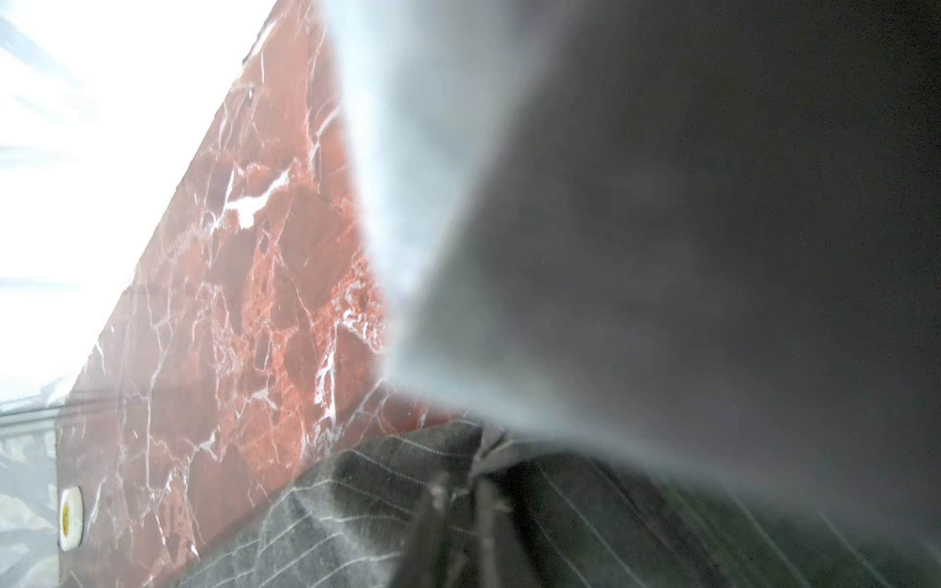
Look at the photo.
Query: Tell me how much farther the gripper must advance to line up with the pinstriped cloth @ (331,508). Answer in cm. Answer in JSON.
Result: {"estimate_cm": 1.9}
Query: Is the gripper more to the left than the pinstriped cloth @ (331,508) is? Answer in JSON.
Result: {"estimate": false}
